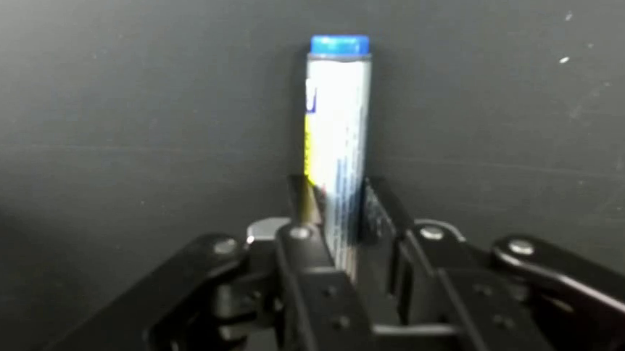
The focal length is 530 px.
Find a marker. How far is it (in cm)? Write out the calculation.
Location: (338, 113)
Edge pixels: (303, 154), (365, 157)
Span in pixels = √((365 − 303)² + (157 − 154)²) = 62 px
Real span ≈ 1.9 cm
Depth = focal length × real span / span in pixels = 530 × 1.9 / 62 = 16.2 cm
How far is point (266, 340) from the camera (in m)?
0.199
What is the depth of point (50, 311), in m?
0.200
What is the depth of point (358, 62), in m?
0.156
